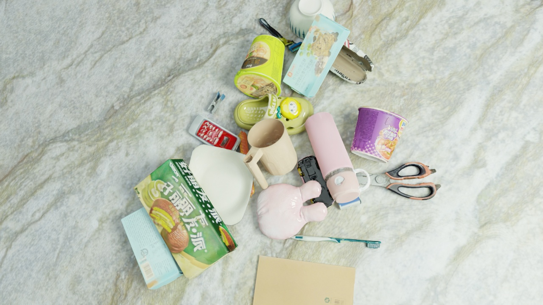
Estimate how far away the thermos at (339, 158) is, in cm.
82.0
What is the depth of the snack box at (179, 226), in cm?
84.2
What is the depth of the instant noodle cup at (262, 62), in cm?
92.1
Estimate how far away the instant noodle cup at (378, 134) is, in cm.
83.7
